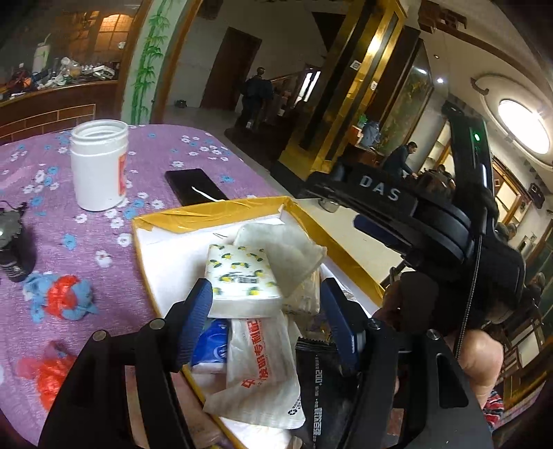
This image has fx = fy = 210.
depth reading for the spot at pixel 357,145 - 84.9 inches
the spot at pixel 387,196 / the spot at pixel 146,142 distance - 20.2 inches
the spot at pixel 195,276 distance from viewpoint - 8.5 inches
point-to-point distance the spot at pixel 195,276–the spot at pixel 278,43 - 220.9 inches
